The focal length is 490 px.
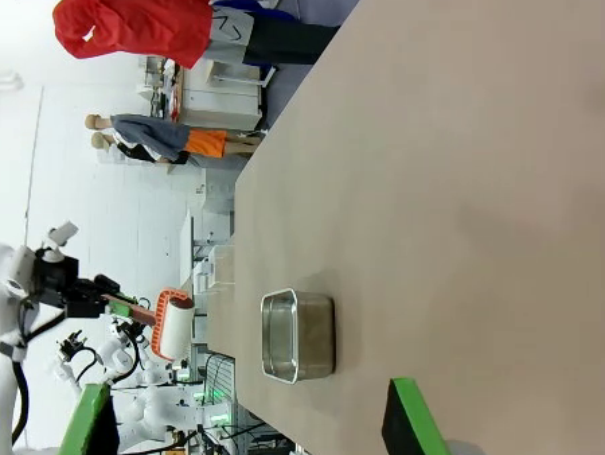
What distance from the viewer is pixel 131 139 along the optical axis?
4.16 metres

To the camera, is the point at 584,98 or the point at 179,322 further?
the point at 179,322

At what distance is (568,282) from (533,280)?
1.27 inches

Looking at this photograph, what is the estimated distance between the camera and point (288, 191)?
0.85 meters

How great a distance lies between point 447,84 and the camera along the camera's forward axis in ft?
1.34

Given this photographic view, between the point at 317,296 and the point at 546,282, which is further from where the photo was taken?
the point at 317,296

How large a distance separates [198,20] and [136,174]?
317.3 cm

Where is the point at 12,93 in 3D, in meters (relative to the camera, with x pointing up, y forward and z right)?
(1.586, 4.709, -3.227)

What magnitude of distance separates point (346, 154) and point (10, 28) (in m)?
5.03

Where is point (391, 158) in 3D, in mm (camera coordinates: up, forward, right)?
(73, 505, 94)

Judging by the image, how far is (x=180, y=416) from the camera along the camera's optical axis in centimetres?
200.0

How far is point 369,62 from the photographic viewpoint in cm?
55.8

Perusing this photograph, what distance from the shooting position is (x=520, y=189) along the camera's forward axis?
1.052 feet

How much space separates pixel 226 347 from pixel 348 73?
189.9 centimetres

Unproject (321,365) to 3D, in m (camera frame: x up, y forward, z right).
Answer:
(-0.175, 0.605, 0.026)

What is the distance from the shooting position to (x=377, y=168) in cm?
53.3

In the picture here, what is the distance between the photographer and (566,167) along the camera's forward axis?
280mm

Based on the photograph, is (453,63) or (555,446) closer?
(555,446)

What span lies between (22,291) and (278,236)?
46.5 cm

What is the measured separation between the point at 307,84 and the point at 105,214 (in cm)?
460.5

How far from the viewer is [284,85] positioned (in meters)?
4.30

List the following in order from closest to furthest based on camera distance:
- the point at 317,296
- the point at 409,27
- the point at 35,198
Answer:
the point at 409,27, the point at 317,296, the point at 35,198

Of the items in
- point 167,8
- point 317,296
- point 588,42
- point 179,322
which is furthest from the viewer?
point 167,8
